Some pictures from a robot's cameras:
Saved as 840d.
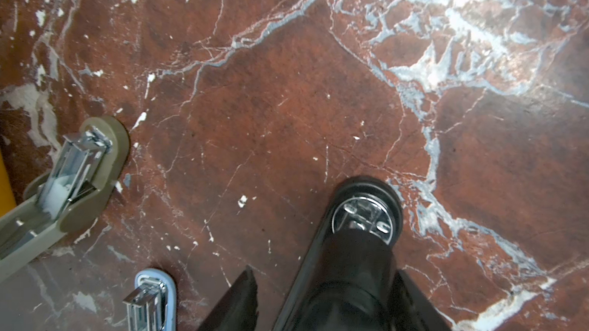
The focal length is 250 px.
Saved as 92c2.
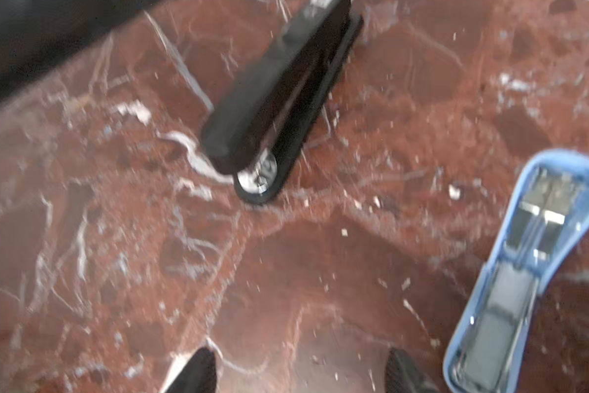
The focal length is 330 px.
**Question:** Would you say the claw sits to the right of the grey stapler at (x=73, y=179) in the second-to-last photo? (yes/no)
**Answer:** yes

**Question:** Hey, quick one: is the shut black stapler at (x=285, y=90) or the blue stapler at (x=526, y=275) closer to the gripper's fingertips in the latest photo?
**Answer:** the blue stapler

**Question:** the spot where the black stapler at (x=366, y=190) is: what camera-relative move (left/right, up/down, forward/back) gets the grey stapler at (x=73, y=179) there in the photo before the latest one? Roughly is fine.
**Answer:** right: 16 centimeters, down: 0 centimeters, back: 2 centimeters

